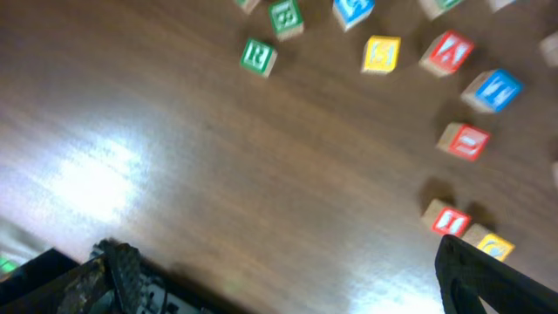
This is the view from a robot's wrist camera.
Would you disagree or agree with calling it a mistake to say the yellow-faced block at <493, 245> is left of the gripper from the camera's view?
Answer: Agree.
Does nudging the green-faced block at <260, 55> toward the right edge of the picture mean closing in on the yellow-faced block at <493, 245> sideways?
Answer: Yes.
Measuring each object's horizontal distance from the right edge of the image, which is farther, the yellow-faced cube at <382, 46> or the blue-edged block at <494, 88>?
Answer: The yellow-faced cube.
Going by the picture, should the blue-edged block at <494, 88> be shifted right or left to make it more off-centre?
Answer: Right.
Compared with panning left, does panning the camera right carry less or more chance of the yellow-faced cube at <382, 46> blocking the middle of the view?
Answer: More.
